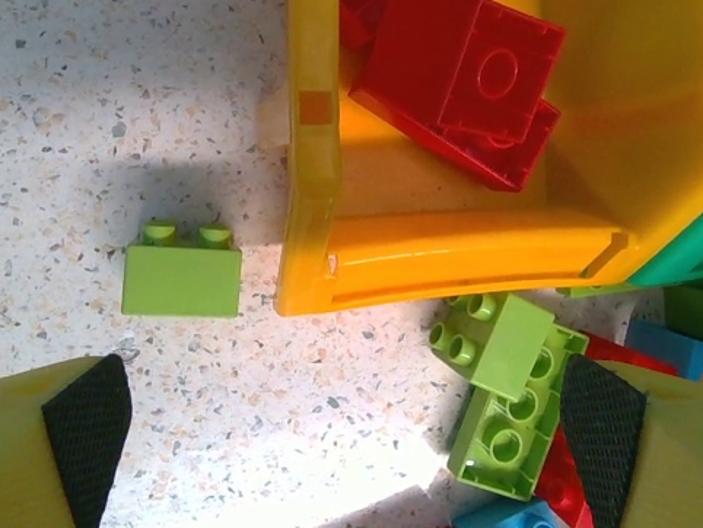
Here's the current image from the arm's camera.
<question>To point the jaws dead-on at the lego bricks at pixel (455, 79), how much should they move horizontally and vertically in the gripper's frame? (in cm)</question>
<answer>Right 2.6 centimetres; up 3.2 centimetres</answer>
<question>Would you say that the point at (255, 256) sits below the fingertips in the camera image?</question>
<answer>No</answer>
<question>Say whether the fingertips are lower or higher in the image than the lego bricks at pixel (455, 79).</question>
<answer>Lower</answer>
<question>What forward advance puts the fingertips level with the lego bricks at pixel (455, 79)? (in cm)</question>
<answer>Approx. 6.7 centimetres</answer>
